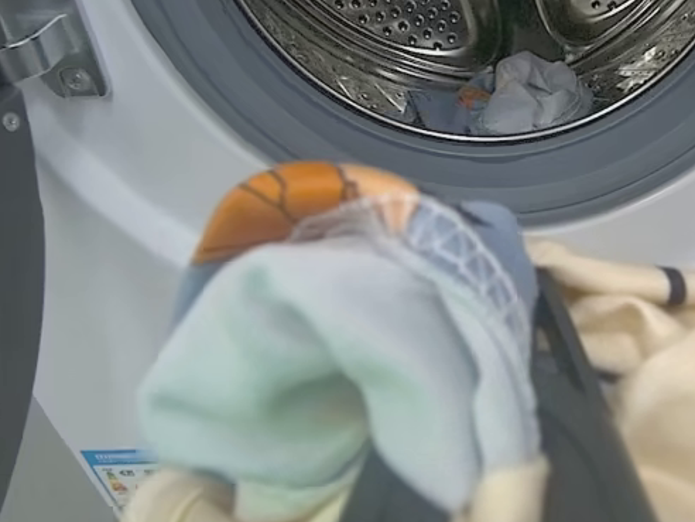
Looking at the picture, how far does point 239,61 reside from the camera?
0.322 m

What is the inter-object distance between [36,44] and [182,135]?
0.241 ft

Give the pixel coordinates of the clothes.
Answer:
(321, 361)

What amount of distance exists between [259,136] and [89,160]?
0.079 metres

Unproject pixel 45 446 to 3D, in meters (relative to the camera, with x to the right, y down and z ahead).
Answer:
(-0.245, 0.151, 0.670)

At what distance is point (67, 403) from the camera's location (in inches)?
18.77

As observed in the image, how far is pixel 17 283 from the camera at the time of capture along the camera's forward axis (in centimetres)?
31.2

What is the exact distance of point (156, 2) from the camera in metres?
0.299

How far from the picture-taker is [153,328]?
418 millimetres

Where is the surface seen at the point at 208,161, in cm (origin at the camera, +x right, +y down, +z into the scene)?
(-6.6, -4.9, 35.5)

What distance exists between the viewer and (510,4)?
55.9cm

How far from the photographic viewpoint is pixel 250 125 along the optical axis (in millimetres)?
340

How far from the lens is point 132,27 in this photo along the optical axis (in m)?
0.309

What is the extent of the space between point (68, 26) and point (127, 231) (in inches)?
4.13

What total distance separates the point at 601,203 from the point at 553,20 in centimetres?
26.5
